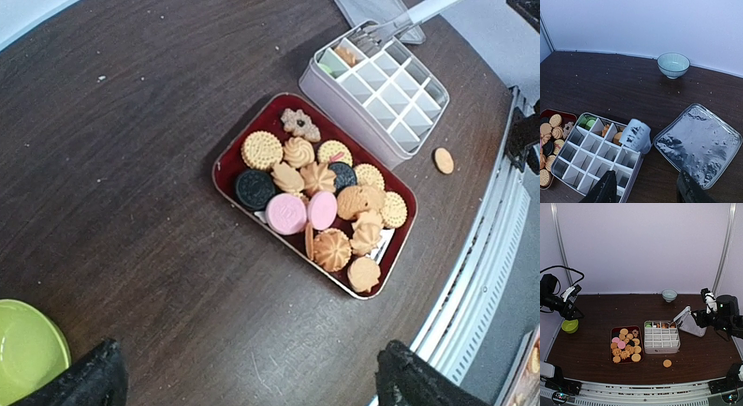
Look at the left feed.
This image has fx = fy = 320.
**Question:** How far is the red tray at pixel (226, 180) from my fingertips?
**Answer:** About 266 millimetres from the red tray at pixel (226, 180).

